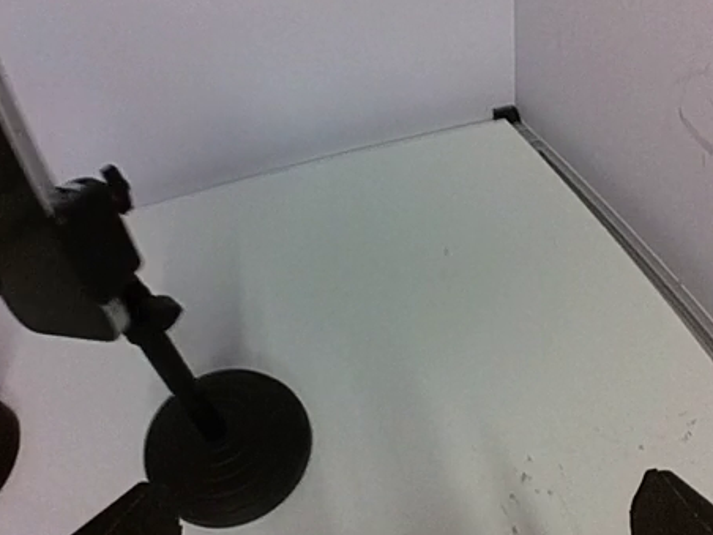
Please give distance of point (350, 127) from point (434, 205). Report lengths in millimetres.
About 180 mm.

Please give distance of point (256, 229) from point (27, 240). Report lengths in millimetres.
About 344 mm.

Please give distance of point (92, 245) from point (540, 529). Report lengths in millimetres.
About 254 mm.

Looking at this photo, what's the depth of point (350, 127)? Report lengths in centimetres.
About 60.9 cm.

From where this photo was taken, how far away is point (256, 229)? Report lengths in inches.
About 19.9 in.

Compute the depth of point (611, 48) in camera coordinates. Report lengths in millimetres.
About 399 mm.

